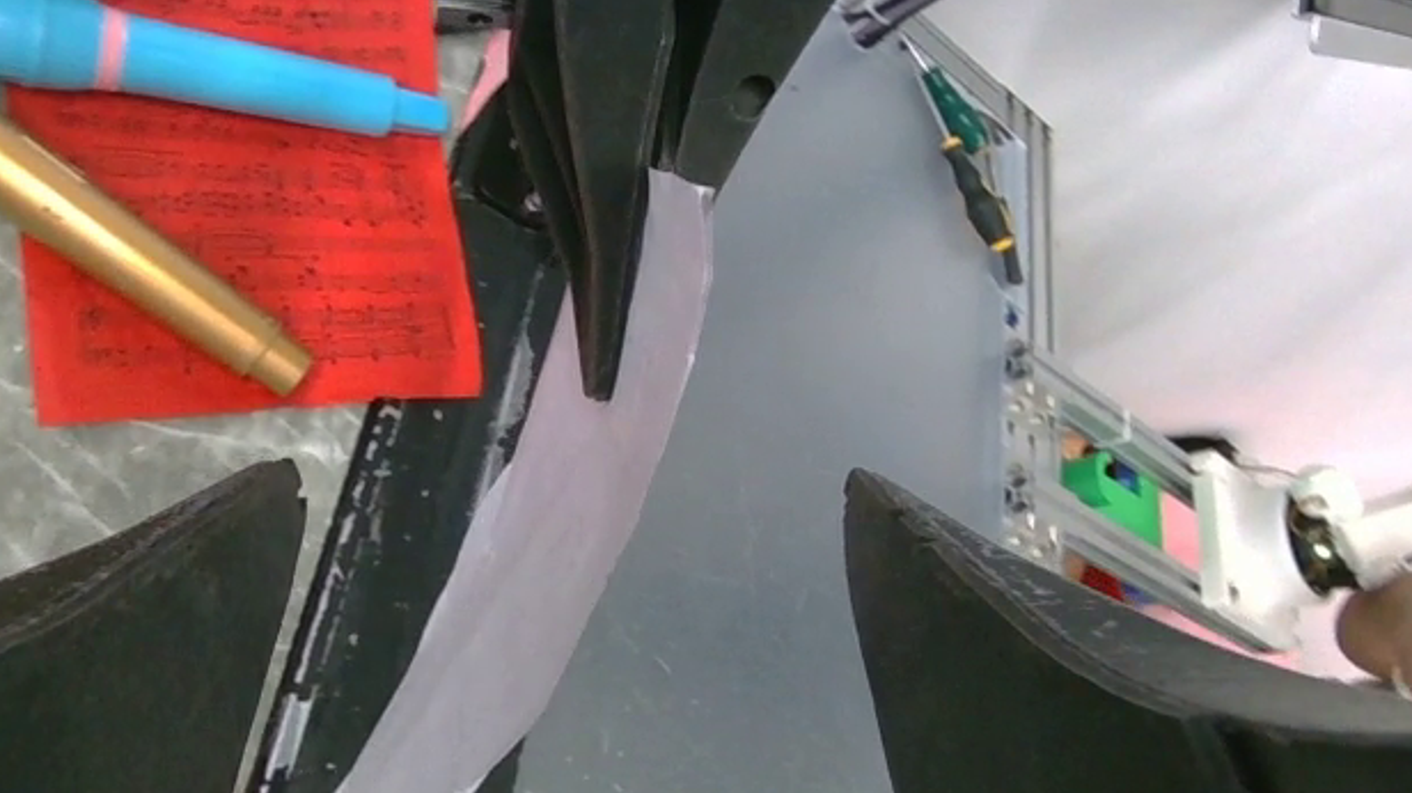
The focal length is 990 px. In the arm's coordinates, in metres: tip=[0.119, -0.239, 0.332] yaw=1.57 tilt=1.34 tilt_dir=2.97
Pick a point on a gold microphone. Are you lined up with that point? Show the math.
Gold microphone: pixel (33, 184)
Going straight down, the gripper lands at: (131, 667)
Offset right in the image ≈ -0.076 m
Offset up in the image ≈ 0.177 m
Image right, in the arm's axes = (cos(yaw), sin(yaw)) = (cos(1.57), sin(1.57)) = (0.001, 1.000)
Image up, in the arm's axes = (-sin(yaw), cos(yaw)) = (-1.000, 0.001)
Move = offset right × image right + offset up × image up = -0.076 × (0.001, 1.000) + 0.177 × (-1.000, 0.001) = (-0.177, -0.076) m
New position = tip + move = (0.119, -0.239) + (-0.177, -0.076) = (-0.058, -0.315) m
Length of the move = √((-0.177)² + (-0.076)²) = 0.193 m
Lined up (within 0.02 m)? 0.193 ≥ 0.02, so no
